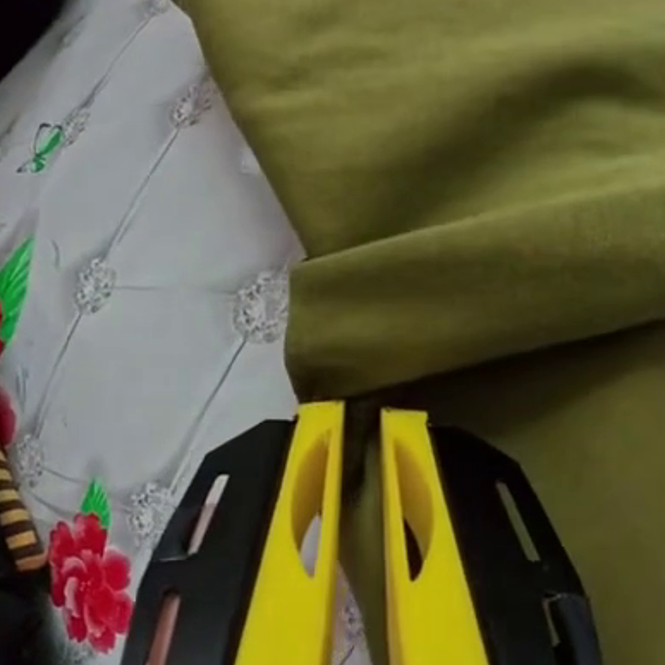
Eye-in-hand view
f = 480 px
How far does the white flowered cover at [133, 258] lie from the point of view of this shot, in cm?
approx. 29.4 centimeters

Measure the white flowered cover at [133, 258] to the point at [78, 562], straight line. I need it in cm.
approx. 19.8 centimeters

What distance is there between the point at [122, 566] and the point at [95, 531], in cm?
approx. 3.1 centimeters

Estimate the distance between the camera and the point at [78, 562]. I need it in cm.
approx. 26.8 centimeters

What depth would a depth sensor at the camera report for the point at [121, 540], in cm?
approx. 25.6 centimeters

